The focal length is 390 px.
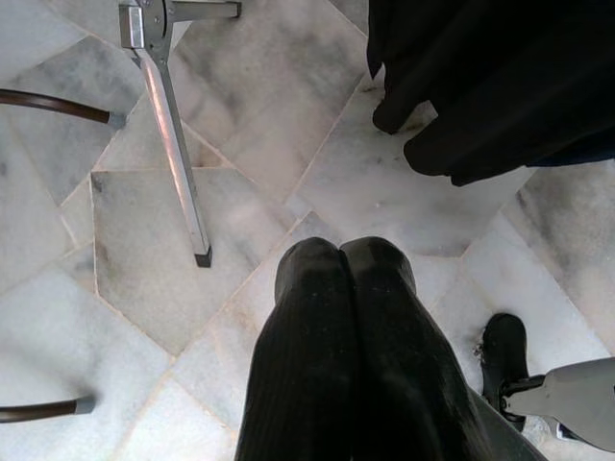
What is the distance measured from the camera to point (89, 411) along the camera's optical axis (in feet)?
2.072

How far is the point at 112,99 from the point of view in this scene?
0.682m

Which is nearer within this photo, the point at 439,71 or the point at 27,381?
the point at 439,71

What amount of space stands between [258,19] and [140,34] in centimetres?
42.1

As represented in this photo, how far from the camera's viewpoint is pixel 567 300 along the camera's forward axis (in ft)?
2.227

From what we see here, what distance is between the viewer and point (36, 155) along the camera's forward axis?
0.670 m

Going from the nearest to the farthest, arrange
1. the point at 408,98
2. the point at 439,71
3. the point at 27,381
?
1. the point at 439,71
2. the point at 408,98
3. the point at 27,381

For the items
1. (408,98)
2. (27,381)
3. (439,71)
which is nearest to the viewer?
(439,71)

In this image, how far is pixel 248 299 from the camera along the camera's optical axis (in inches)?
25.95

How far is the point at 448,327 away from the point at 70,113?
0.706 meters

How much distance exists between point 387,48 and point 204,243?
38.4 centimetres

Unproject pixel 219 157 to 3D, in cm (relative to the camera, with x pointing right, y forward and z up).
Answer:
(-15.8, 67.8, 13.0)

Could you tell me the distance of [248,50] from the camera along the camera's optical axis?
69.8cm

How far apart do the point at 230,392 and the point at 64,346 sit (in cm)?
28.4

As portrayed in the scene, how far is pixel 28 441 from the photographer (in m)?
0.628

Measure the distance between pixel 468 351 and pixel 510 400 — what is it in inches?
3.61

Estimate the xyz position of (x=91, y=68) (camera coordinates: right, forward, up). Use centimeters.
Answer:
(-38.7, 68.6, 28.8)

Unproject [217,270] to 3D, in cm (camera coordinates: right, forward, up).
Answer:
(-15.7, 66.2, -6.6)

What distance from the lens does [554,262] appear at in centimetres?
68.4

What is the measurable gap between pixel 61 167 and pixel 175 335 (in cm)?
35.0

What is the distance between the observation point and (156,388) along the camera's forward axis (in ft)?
2.105
